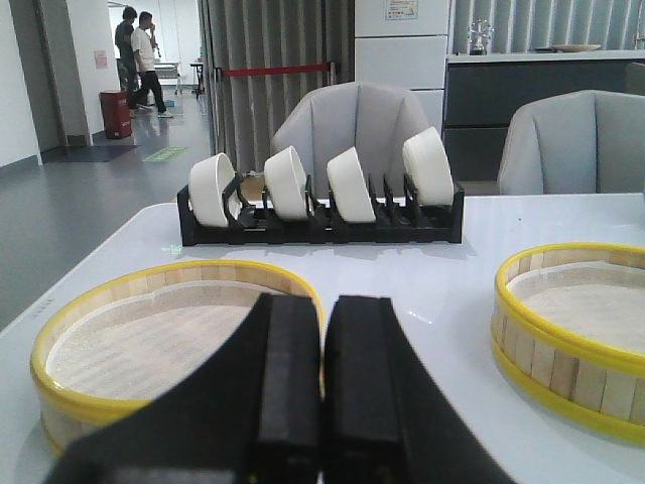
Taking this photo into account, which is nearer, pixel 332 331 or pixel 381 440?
pixel 381 440

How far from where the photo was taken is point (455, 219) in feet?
2.290

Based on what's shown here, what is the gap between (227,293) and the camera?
0.507 meters

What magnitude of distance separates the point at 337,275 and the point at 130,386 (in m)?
0.292

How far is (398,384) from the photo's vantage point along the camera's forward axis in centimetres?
8.3

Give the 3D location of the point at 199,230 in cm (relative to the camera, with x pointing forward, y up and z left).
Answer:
(72.3, -1.6, 18.2)

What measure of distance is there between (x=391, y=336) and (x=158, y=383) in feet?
1.109

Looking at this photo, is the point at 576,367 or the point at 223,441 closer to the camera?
the point at 223,441

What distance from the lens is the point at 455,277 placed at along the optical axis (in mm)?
606

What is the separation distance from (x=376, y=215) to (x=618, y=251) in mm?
321

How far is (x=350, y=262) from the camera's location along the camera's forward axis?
2.150 ft

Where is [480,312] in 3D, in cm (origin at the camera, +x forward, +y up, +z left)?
(52.6, -9.8, -16.6)

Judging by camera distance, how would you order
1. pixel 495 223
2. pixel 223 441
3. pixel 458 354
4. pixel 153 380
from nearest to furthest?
pixel 223 441 < pixel 153 380 < pixel 458 354 < pixel 495 223

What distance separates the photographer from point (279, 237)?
0.715 m

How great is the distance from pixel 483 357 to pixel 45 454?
1.172 ft

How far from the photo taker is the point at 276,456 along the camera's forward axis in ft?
0.237

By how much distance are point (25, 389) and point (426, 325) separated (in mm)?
368

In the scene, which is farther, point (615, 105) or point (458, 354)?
point (615, 105)

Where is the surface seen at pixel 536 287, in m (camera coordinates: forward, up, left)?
(0.502, -0.069, -0.215)

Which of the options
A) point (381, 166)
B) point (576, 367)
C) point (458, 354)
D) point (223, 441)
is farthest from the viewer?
point (381, 166)

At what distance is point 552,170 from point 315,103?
768mm

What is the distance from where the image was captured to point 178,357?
1.372 feet

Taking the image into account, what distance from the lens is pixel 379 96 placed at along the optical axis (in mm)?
1542
